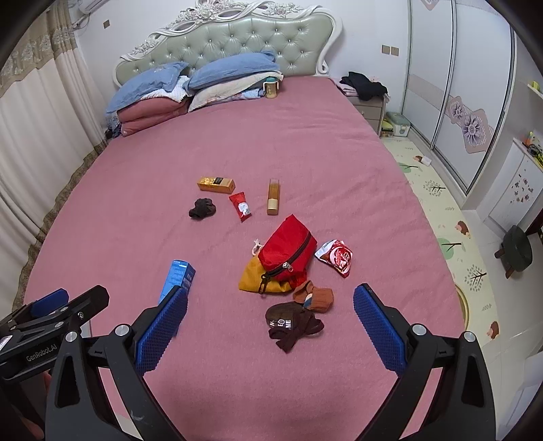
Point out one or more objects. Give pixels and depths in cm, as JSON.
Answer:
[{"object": "yellow bag", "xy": [257, 279], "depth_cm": 43.4}, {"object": "wrapper", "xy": [336, 256], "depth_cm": 44.4}, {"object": "pouch", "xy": [287, 253], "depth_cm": 41.0}]

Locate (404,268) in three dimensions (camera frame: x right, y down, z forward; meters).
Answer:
(0.329, 0.099, 0.426)

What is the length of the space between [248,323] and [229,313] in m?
0.048

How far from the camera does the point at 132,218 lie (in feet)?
2.154

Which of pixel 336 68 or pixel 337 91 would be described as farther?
pixel 336 68

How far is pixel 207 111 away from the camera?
1.201 meters

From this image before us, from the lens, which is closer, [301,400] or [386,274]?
[301,400]

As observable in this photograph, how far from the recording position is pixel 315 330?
1.173 feet

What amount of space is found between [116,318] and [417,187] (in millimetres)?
1835

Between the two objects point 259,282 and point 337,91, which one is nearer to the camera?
point 259,282

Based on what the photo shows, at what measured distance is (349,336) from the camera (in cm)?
35.9

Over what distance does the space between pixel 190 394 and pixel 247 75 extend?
63.96 inches

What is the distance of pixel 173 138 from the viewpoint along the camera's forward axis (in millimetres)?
1012

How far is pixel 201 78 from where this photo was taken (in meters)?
1.119

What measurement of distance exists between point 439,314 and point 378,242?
0.831ft

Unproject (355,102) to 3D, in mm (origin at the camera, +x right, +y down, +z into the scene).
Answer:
(714, -1047, 1398)

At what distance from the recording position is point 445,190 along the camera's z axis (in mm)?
1208

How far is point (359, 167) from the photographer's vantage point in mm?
657
